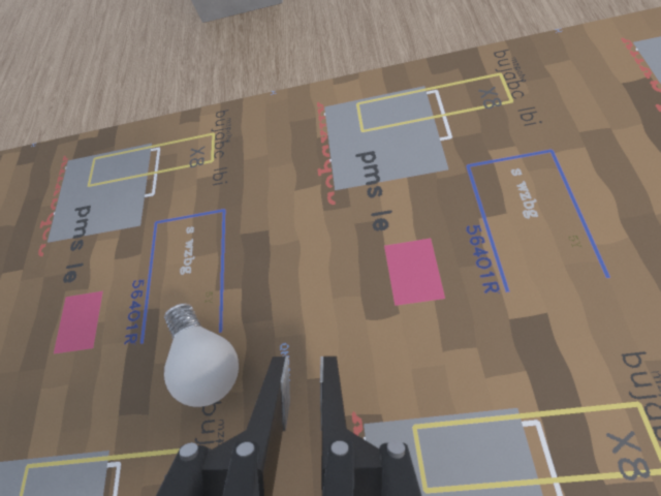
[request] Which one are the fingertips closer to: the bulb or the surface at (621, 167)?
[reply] The bulb sits closer.
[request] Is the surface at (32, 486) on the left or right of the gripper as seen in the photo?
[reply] Going by the photo, left.
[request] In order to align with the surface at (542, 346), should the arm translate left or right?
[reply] Right, that's it.
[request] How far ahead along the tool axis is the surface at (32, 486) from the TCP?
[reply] Approximately 1 cm.
